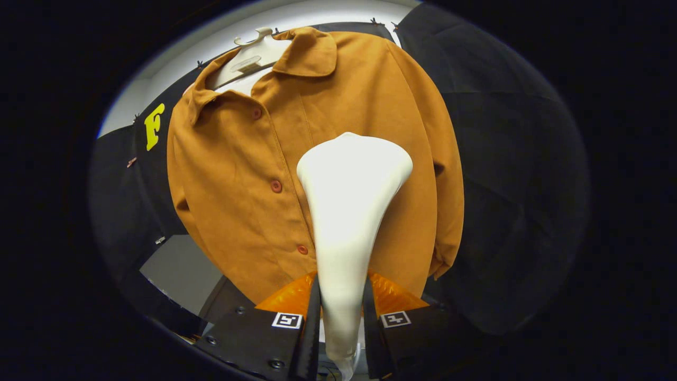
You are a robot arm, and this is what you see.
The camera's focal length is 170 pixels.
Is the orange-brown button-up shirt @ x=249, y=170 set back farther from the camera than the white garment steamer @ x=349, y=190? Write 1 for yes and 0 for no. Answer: 1
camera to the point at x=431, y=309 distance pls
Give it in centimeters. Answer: About 6.2 cm.
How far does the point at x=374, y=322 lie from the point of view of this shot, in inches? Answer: About 2.5 in.
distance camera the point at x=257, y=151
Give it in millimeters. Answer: About 177 mm.
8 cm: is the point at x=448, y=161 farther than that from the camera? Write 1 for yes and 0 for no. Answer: 1
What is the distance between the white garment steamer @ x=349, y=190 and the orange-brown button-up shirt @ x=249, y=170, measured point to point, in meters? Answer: About 0.138 m.
